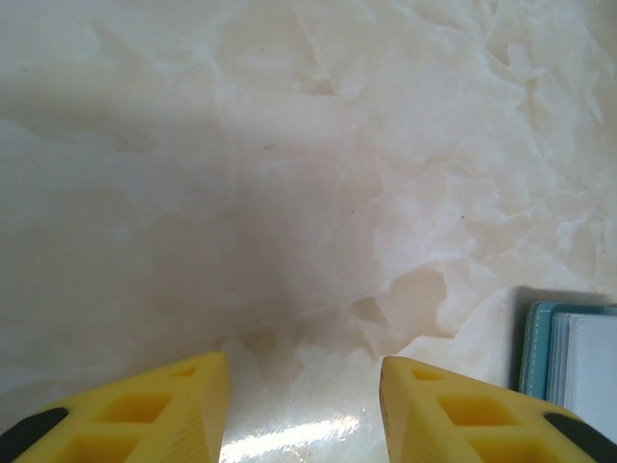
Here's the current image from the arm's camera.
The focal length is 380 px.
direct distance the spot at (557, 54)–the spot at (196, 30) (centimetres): 16
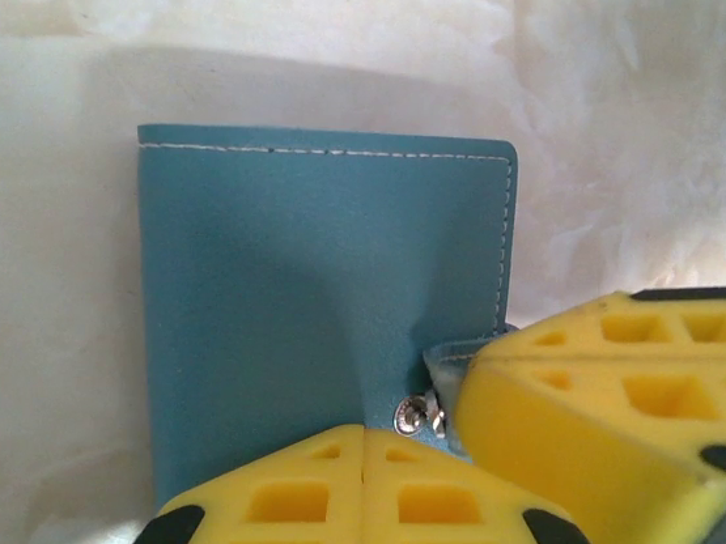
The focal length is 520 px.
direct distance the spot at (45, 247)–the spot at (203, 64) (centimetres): 4
